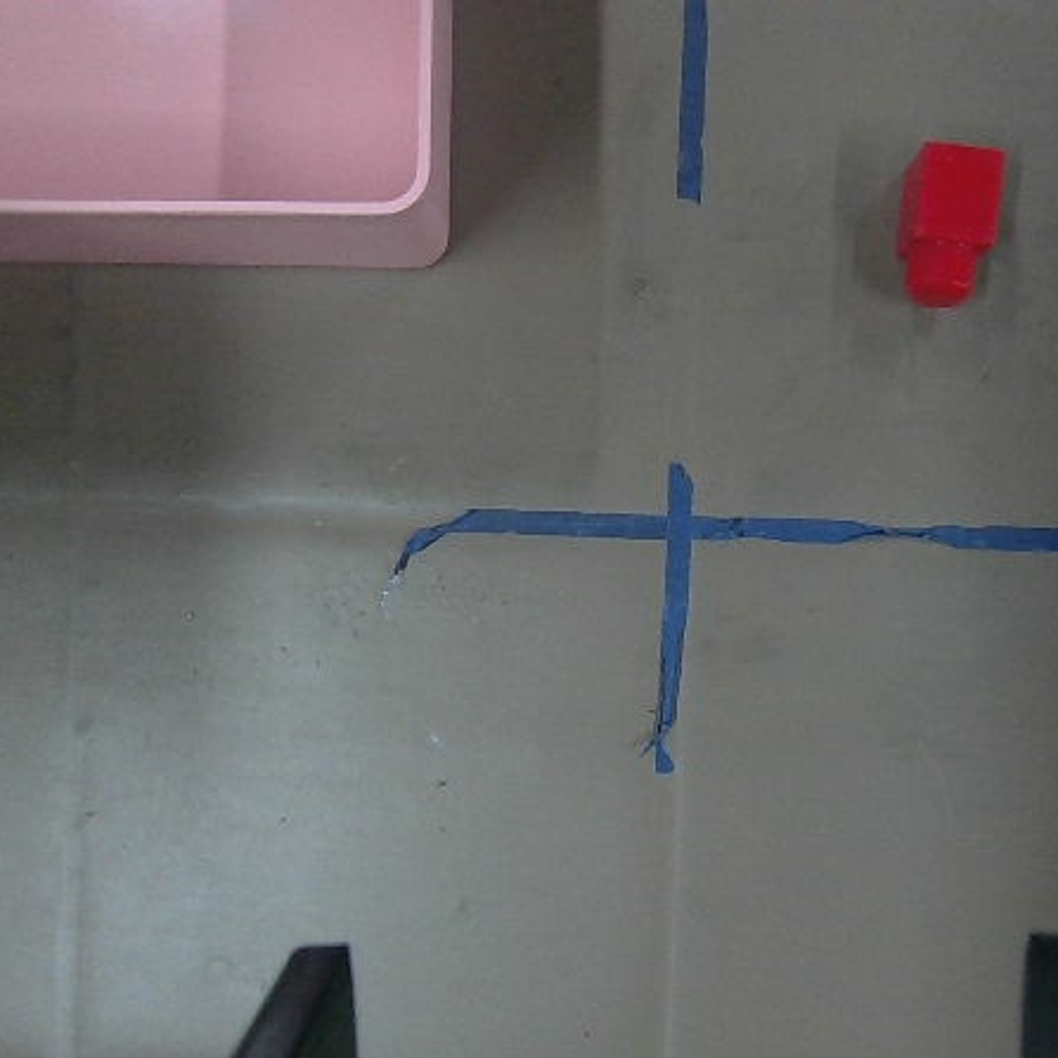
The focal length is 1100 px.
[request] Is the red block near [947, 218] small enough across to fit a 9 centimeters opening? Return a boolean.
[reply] true
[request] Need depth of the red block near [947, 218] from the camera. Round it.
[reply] 42 centimeters
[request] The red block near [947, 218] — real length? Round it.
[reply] 6 centimeters
